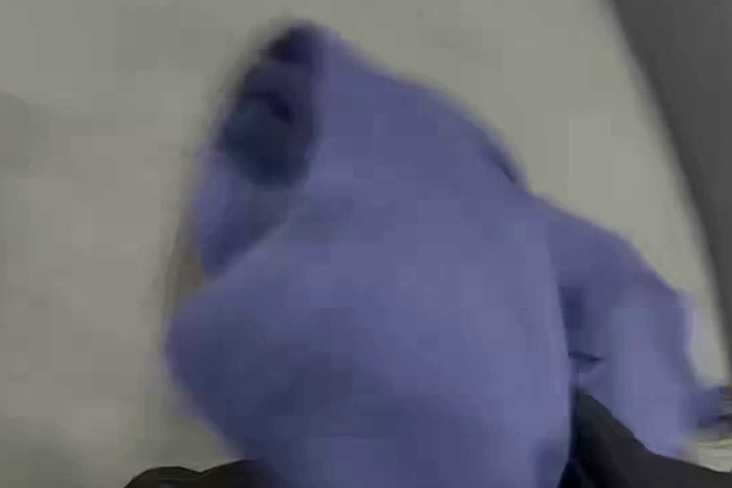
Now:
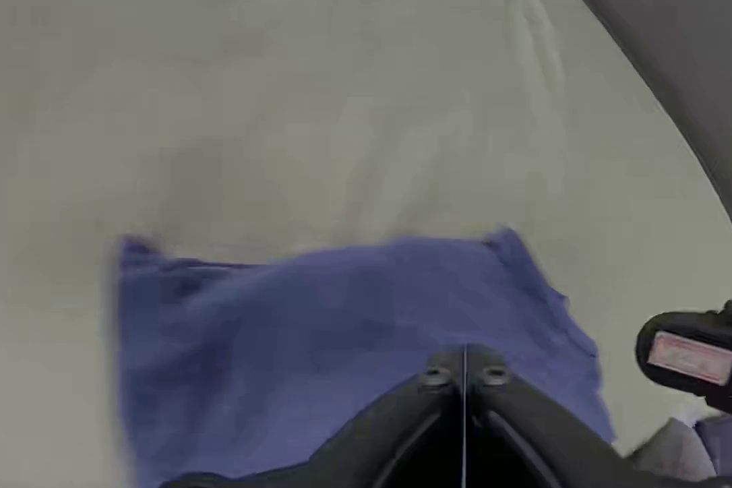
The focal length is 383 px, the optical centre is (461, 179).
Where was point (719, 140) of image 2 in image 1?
[708, 227]
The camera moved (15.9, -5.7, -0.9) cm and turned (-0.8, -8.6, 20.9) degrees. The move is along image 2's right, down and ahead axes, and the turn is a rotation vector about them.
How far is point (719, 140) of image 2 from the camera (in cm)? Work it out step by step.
In image 1: (708, 227)
Lens distortion: too large to triangulate
Estimated depth ≈ 76.9 cm
